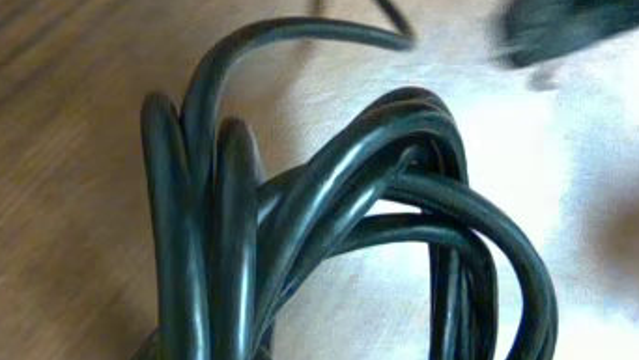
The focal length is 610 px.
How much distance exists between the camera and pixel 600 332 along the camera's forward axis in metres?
0.305

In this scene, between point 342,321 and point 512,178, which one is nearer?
point 342,321

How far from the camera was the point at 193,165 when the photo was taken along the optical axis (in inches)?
3.37

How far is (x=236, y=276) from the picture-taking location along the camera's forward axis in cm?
7.6

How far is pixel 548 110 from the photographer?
326 mm

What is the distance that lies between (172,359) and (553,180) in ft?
0.907

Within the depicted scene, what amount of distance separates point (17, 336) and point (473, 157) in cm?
20.6

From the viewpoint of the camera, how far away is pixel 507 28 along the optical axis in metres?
0.138

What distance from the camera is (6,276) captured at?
174 mm

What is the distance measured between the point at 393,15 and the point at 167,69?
117 mm

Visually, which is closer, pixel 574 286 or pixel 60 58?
pixel 60 58

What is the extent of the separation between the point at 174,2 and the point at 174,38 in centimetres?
1.5

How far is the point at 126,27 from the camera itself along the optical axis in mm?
215

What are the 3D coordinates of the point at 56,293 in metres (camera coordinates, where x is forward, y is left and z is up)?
(0.181, 0.083, -0.036)

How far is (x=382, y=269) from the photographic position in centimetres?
24.9

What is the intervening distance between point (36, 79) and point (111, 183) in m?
0.044

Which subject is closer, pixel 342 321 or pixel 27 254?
pixel 27 254

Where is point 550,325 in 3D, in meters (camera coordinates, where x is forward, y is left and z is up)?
(0.153, -0.053, -0.034)

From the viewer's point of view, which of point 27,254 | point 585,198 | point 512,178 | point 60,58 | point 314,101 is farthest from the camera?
point 585,198

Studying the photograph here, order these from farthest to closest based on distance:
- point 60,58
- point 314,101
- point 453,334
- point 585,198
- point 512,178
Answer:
point 585,198 > point 512,178 > point 314,101 > point 60,58 > point 453,334

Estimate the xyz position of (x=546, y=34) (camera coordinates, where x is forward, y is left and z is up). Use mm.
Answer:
(142, -49, 32)

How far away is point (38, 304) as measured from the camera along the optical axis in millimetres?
178

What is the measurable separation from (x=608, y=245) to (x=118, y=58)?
250 mm
